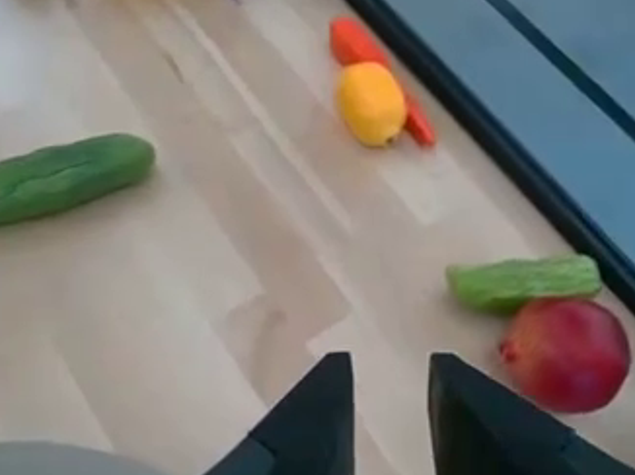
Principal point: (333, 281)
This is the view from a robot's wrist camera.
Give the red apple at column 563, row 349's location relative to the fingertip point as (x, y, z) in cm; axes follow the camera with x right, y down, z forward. (13.9, 3.0, 29.2)
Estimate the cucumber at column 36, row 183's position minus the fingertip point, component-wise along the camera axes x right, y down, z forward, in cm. (-21.3, -8.0, 32.2)
